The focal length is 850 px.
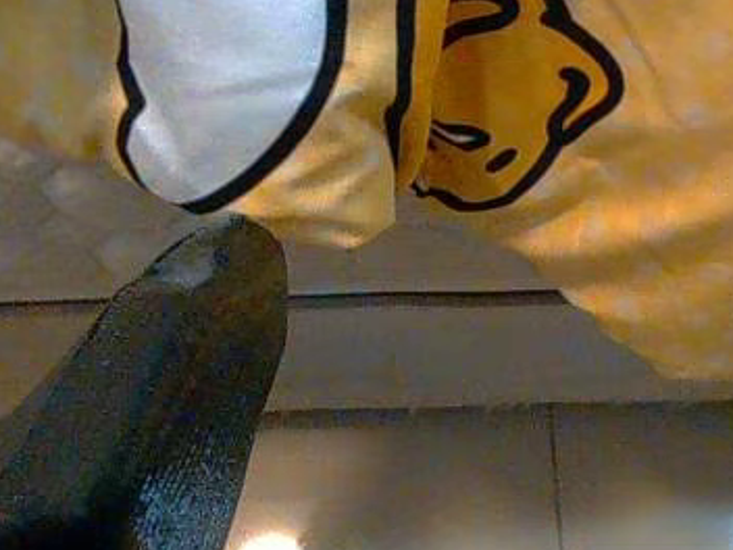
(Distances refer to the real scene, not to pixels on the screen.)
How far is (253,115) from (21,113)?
97mm

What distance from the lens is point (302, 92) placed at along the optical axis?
0.235 meters

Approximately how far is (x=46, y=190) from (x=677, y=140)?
0.277m

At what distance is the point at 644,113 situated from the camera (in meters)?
0.285

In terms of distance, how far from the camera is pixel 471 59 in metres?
0.288

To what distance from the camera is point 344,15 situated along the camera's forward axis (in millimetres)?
226

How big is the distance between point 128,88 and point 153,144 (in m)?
0.021

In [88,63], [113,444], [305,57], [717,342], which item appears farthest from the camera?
[717,342]

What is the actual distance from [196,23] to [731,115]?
174 mm

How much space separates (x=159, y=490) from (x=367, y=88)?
0.184 metres

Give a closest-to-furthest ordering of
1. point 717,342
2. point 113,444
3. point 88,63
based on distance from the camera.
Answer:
1. point 113,444
2. point 88,63
3. point 717,342

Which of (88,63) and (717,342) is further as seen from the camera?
(717,342)

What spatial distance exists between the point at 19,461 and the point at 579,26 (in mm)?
248

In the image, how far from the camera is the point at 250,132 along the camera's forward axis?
24.6 cm

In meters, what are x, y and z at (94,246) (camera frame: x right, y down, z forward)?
(-0.134, -0.015, 0.441)

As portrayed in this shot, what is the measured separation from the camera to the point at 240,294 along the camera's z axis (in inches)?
3.41

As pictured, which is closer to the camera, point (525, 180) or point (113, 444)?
point (113, 444)

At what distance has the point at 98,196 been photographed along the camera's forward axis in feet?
1.304

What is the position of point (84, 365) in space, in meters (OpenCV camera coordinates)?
(-0.023, 0.007, 0.073)

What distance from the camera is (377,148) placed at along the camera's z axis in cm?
25.8

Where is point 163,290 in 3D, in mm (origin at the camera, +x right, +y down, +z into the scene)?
(-19, 1, 82)

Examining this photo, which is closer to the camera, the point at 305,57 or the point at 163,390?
the point at 163,390

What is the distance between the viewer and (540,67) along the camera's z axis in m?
0.287
